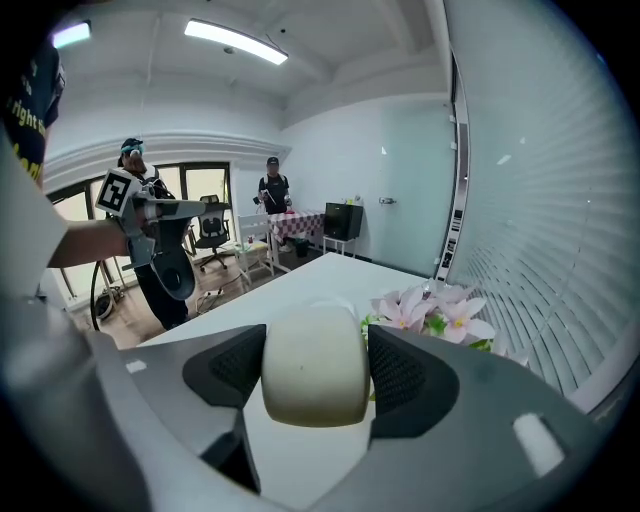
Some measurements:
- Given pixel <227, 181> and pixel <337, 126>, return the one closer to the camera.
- Pixel <337, 126> is nearer the lens.
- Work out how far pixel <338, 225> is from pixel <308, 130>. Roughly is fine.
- It's about 2.0 m.
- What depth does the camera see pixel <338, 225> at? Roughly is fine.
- 2.1 m or so.
